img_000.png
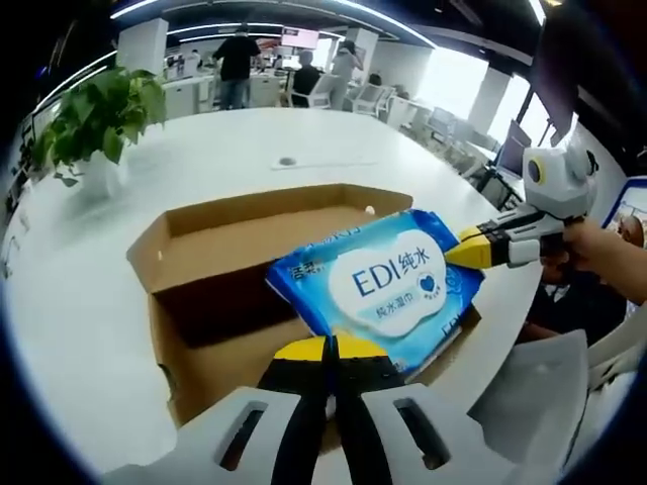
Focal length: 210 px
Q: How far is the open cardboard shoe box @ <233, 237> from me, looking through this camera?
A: 0.238 m
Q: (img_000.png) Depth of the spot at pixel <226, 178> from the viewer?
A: 0.396 m
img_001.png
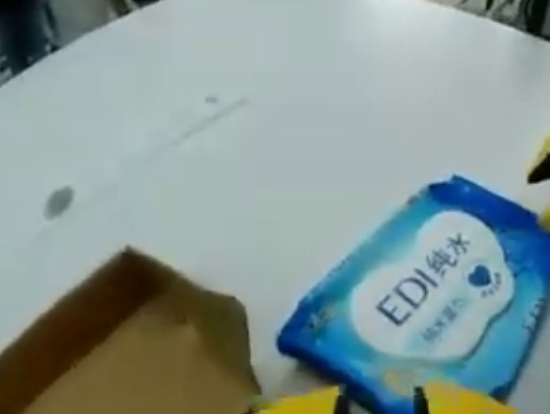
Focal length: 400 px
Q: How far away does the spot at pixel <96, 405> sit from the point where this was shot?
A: 0.199 m
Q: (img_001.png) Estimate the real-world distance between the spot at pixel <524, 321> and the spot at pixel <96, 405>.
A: 0.258 m
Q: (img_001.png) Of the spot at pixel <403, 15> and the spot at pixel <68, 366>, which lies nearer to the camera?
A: the spot at pixel <68, 366>
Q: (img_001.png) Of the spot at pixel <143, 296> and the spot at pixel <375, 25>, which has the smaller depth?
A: the spot at pixel <143, 296>
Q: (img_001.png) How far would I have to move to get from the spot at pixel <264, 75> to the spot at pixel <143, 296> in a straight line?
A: 0.328 m
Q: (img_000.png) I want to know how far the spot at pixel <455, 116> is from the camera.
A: 3.390 m
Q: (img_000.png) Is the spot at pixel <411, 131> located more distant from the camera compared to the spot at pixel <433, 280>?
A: yes
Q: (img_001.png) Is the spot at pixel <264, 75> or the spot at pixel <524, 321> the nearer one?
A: the spot at pixel <524, 321>
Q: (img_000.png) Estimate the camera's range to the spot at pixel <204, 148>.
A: 0.473 m
